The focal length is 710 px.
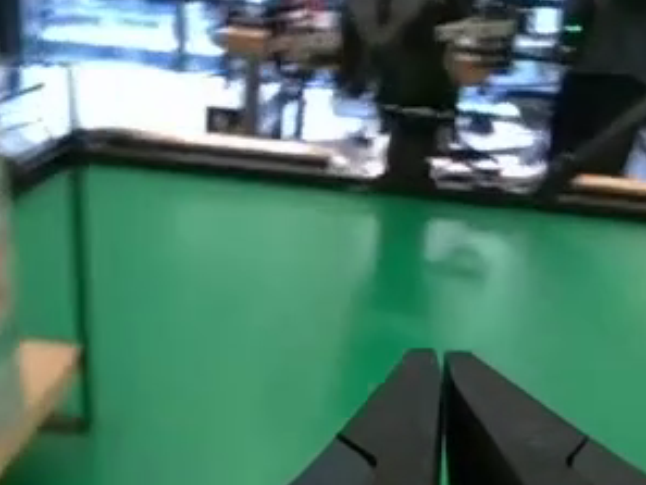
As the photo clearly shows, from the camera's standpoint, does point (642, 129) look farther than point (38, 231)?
Yes

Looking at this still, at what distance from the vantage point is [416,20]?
0.488 meters

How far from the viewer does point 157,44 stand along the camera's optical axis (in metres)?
3.582

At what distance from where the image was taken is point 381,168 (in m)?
0.765

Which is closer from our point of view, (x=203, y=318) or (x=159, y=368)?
(x=159, y=368)

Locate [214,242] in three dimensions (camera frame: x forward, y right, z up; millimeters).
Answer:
(609, -91, 0)

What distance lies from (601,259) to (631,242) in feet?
0.258

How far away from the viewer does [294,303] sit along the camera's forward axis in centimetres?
51.2

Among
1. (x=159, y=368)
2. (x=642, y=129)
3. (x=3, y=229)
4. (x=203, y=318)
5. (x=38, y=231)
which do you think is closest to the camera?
(x=3, y=229)

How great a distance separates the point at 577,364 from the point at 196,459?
0.260m

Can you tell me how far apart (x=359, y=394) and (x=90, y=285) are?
21.9 cm

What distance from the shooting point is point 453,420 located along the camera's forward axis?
88mm

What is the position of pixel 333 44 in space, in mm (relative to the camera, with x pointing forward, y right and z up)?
(532, 9, 148)

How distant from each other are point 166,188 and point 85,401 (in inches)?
15.23

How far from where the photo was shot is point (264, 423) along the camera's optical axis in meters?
0.374

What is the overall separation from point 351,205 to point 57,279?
0.315 metres

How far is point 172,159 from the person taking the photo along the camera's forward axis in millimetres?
803

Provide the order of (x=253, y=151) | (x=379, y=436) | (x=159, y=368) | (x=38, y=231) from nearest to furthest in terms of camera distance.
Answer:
1. (x=379, y=436)
2. (x=159, y=368)
3. (x=38, y=231)
4. (x=253, y=151)

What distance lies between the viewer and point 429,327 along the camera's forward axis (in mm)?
492

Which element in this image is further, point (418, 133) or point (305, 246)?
point (418, 133)

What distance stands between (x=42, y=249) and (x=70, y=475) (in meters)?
0.276

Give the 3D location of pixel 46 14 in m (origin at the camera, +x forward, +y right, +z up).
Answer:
(3.599, -1.357, 1.127)

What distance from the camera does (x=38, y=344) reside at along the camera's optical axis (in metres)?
0.341
